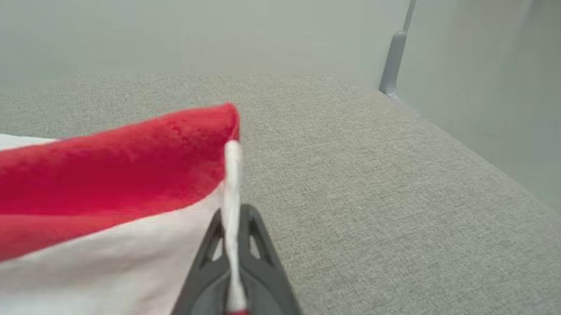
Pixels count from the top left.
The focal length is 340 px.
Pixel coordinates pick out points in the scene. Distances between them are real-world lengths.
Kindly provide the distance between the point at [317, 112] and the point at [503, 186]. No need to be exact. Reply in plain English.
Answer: Straight line: 15 cm.
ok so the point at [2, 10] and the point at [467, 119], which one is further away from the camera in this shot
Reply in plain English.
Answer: The point at [467, 119] is the more distant one.
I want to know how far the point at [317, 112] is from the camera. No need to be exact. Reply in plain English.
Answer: I'd estimate 32 cm.
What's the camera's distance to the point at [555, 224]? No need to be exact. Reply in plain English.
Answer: 24 cm.
